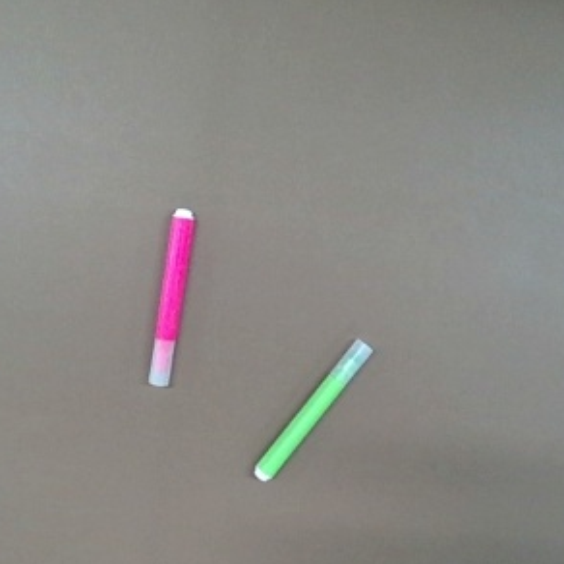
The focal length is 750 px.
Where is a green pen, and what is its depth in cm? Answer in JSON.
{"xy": [315, 410], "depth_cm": 57.4}
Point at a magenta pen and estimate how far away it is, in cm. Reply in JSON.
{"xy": [170, 300], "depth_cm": 55.8}
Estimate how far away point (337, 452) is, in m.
0.589
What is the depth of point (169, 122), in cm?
54.3
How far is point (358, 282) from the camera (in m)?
0.565
